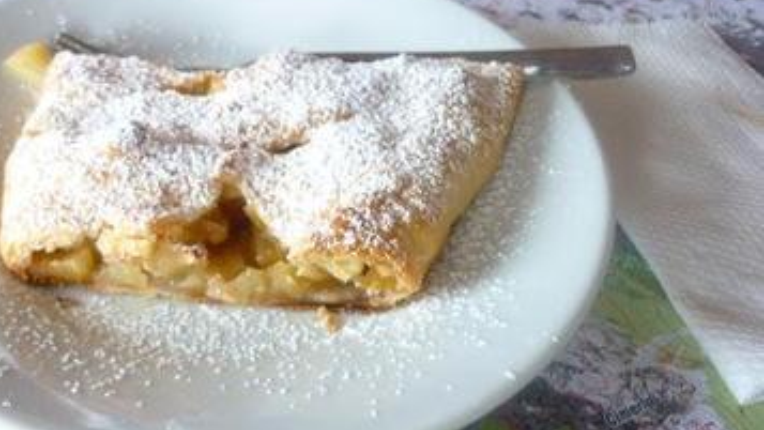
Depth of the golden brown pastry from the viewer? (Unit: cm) 41.7
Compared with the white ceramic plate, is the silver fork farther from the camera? Yes
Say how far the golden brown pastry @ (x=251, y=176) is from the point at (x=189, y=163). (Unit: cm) 1.9
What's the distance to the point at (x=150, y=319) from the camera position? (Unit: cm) 39.5
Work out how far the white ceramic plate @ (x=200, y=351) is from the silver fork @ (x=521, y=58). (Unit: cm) 15.9
